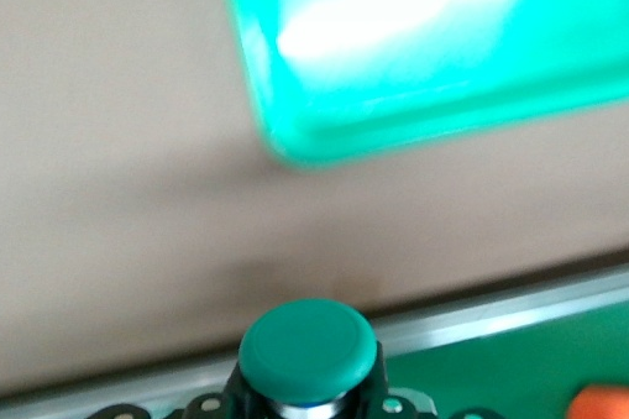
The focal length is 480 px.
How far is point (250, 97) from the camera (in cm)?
26.7
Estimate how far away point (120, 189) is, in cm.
27.5
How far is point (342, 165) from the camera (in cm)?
27.8
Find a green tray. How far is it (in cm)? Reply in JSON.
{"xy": [403, 21], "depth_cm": 26.2}
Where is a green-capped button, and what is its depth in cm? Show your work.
Location: (310, 349)
Edge pixels: (240, 352), (376, 352)
Size in pixels = 376 - 240 = 136 px
True size ~ 3.7 cm
Depth = focal length * true size / size in pixels = 480 * 3.7 / 136 = 13.1 cm
